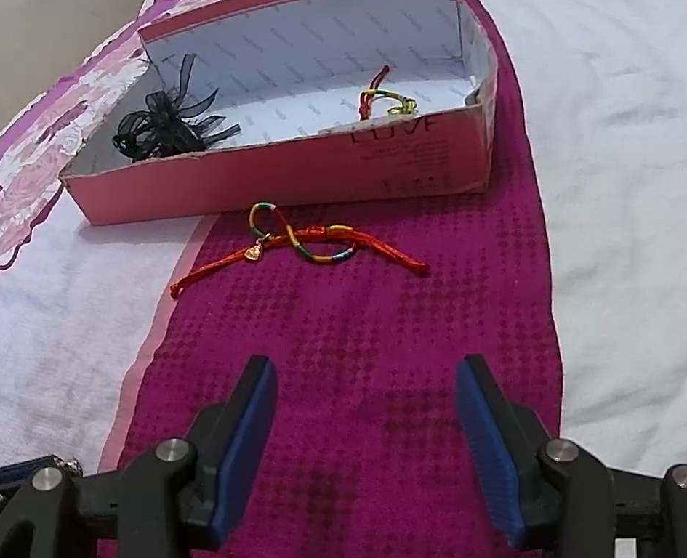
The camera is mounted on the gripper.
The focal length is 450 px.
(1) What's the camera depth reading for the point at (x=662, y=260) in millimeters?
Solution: approx. 153 mm
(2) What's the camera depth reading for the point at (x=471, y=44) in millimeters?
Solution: approx. 269 mm
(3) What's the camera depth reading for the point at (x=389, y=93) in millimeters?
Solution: approx. 288 mm
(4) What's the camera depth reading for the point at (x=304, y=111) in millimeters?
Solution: approx. 304 mm
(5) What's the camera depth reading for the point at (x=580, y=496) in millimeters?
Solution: approx. 62 mm
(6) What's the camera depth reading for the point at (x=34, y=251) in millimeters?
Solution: approx. 290 mm
